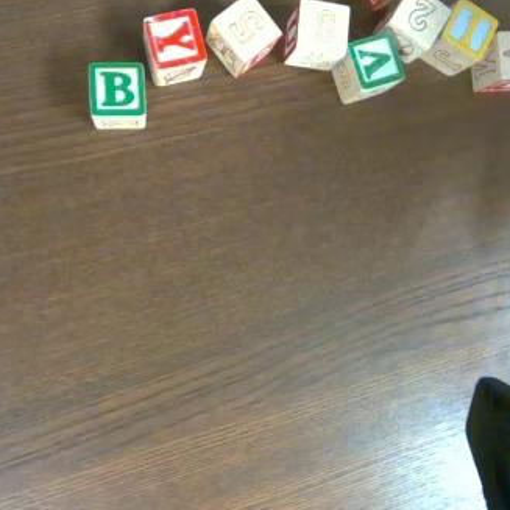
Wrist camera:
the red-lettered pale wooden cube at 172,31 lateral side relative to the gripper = left
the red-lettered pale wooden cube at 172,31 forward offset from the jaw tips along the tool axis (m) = 0.230
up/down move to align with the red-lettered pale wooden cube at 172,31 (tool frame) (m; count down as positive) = -0.047
